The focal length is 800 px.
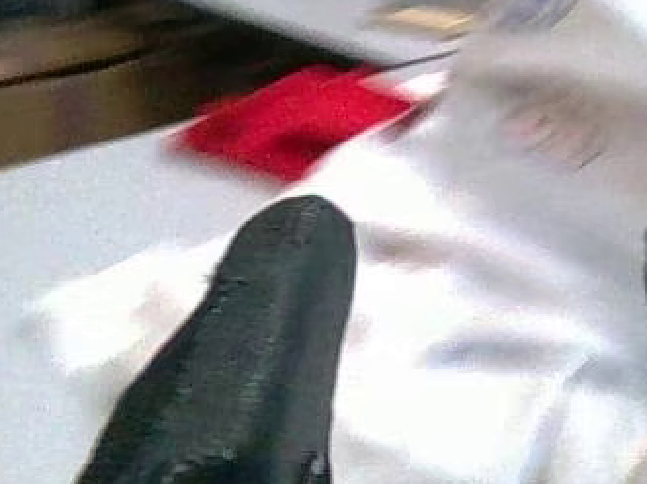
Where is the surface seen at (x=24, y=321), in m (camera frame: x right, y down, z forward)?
(-0.152, 0.040, 0.438)

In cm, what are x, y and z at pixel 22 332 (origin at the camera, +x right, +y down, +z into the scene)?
(-15.0, 4.5, 43.0)

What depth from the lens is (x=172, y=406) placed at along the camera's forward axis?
65 millimetres

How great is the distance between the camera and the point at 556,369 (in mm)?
282

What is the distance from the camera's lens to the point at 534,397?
0.278 m

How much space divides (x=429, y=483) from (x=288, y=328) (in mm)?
217

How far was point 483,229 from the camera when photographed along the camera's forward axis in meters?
0.331

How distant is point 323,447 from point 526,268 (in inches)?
9.43

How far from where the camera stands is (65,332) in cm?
41.5

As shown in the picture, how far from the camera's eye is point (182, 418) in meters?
0.064

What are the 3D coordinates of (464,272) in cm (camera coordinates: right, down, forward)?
(5.7, 1.2, 32.1)

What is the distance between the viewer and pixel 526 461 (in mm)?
271

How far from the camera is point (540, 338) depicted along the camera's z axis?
289 millimetres

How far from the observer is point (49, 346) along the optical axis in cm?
41.8

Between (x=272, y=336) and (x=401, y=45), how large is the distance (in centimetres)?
79.7
